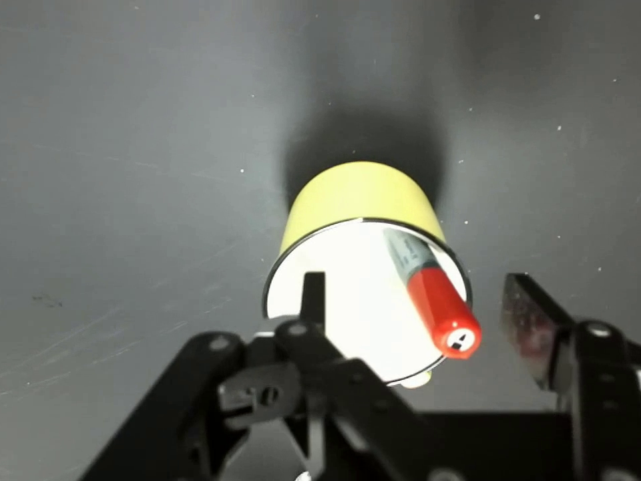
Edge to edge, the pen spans 1.7 centimeters.
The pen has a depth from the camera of 17.5 centimeters.
